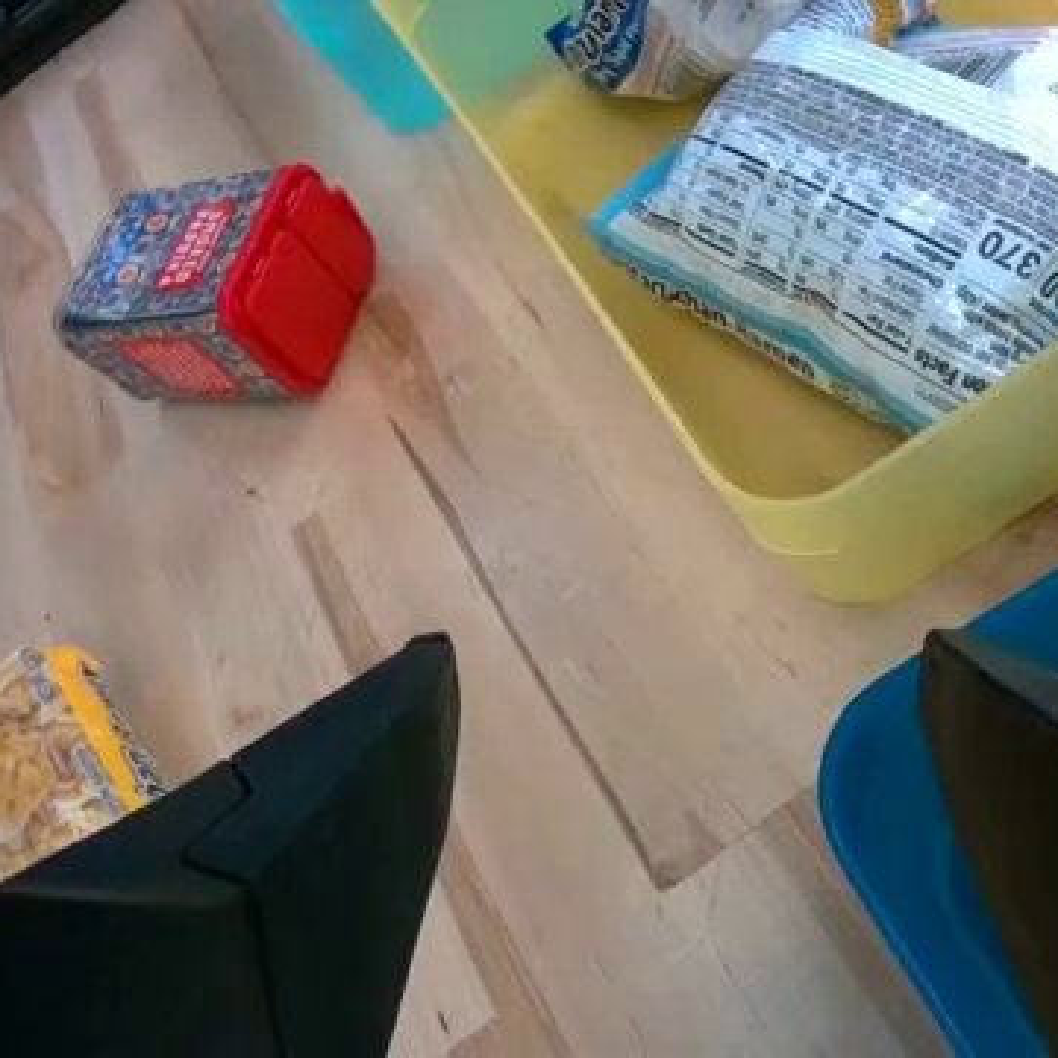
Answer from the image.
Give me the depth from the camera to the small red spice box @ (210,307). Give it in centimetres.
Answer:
28.1
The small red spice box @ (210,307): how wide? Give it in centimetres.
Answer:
9.6
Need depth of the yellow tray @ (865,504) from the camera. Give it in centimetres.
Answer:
16.3
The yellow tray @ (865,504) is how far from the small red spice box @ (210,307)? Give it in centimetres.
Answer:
21.0
